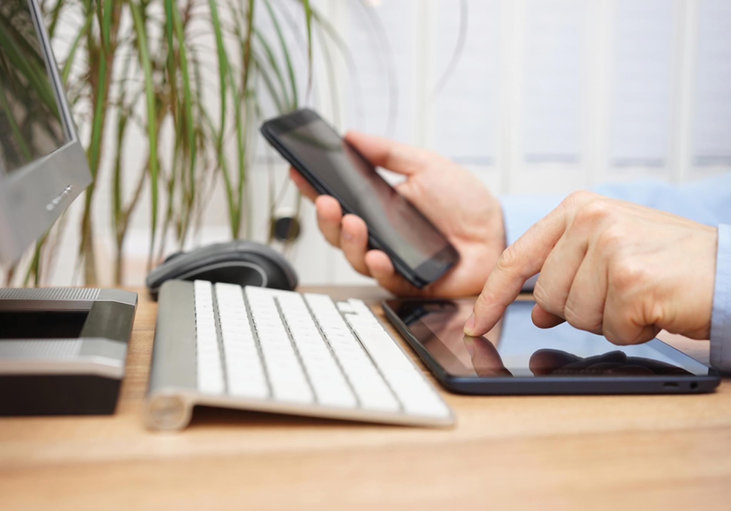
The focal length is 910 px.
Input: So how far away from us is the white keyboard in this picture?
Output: 0.428 m
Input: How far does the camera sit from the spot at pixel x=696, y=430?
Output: 0.401 m
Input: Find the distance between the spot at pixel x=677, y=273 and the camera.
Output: 0.459 m
